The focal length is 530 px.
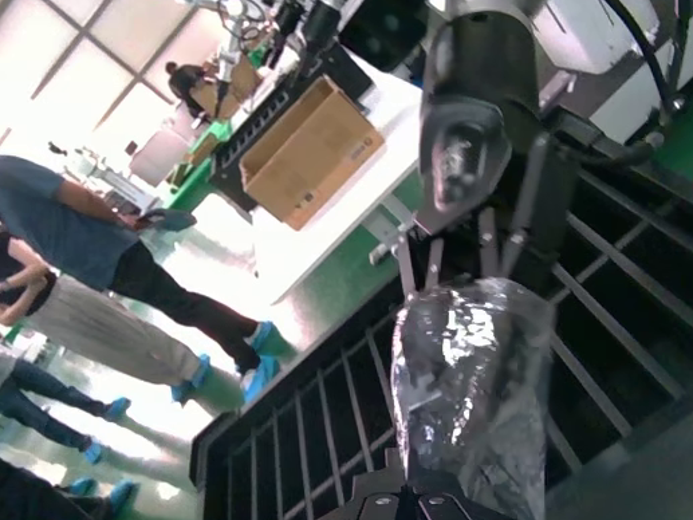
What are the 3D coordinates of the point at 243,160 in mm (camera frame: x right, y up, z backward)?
(-254, 246, -1312)

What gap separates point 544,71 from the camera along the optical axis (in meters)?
1.693

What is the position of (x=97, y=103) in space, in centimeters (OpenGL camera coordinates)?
(-282.9, 177.3, -606.5)

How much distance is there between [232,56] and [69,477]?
107.51 inches

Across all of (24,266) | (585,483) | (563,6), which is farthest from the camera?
(24,266)

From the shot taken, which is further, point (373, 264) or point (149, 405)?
point (149, 405)

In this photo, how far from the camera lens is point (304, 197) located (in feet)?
3.933

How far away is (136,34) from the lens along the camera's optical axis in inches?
230.61

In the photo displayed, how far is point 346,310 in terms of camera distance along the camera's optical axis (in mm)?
2308

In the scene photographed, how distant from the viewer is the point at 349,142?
1.176 meters

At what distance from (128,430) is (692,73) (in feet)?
10.618

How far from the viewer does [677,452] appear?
0.288 m

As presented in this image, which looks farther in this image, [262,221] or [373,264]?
[373,264]

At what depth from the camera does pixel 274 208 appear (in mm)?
1192

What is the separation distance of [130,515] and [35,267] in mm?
1245

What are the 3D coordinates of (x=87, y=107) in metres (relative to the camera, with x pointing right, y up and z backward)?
(-2.933, 1.725, -6.060)

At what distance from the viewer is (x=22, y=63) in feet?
18.789

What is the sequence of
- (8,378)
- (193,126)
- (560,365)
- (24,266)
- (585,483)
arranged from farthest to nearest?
(193,126)
(8,378)
(24,266)
(560,365)
(585,483)

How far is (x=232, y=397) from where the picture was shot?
2.553 m

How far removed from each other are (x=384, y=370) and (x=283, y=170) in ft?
2.346

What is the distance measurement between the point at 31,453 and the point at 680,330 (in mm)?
4792

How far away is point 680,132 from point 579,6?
49.0 cm

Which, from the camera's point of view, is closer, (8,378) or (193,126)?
(8,378)
